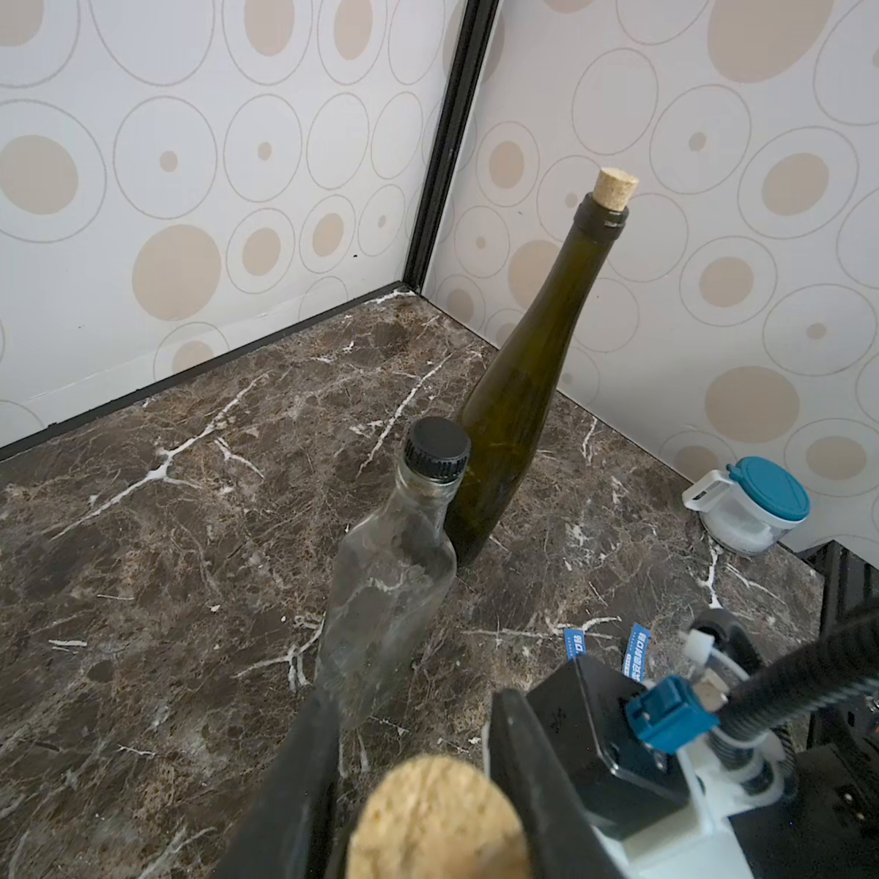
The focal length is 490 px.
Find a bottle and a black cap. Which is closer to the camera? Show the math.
Bottle: at (394, 565), depth ≈ 25.1 cm
Black cap: at (438, 444), depth ≈ 21.0 cm
Comparison: 21.0 < 25.1
Closer: black cap
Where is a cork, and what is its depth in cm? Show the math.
Location: (438, 825)
Edges: (360, 817), (517, 817)
Span in the image = 517 - 360 = 157 px
Physical span ≈ 2.0 cm
Depth = focal length * physical span / span in the image = 490 * 2.0 / 157 = 6.2 cm
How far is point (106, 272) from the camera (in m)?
0.481
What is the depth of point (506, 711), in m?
0.081
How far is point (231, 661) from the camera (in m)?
0.387
